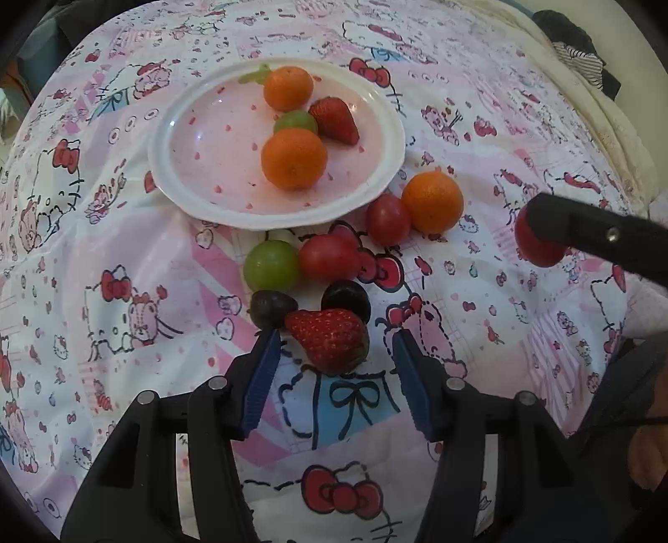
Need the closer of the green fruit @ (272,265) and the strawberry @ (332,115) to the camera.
green fruit
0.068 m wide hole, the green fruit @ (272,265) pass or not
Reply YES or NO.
YES
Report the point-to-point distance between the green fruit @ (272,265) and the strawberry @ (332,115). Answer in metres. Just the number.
0.126
